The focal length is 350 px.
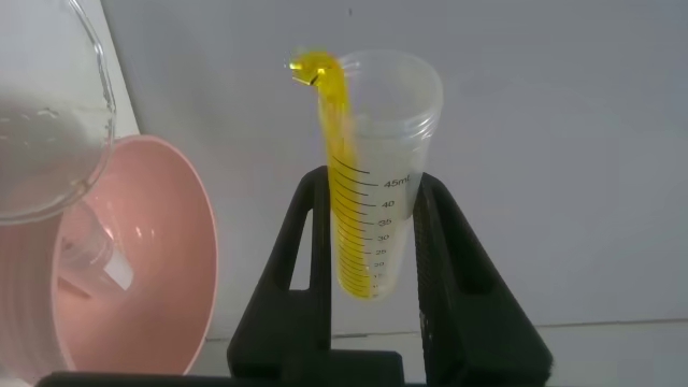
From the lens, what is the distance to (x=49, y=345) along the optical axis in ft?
0.436

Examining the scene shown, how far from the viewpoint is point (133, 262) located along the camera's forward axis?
0.245 metres

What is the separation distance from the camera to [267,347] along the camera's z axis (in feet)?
0.223

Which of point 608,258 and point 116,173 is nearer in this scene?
point 116,173

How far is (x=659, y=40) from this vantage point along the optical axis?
266 millimetres

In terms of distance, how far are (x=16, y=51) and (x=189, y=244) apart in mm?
154

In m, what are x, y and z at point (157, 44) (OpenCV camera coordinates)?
(-0.147, -0.122, 0.277)

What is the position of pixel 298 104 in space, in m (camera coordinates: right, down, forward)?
(-0.036, -0.078, 0.293)

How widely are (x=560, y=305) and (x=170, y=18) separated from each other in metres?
0.454

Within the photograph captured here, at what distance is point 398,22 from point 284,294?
0.252 metres

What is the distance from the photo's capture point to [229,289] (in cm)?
36.5

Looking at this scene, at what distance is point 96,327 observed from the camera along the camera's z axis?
0.707 feet

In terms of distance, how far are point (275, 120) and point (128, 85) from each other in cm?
12.5

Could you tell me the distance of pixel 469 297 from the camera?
3.02 inches

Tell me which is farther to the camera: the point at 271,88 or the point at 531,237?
the point at 531,237

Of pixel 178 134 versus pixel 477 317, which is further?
pixel 178 134

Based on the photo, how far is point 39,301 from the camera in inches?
5.20

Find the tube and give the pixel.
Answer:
(378, 118)
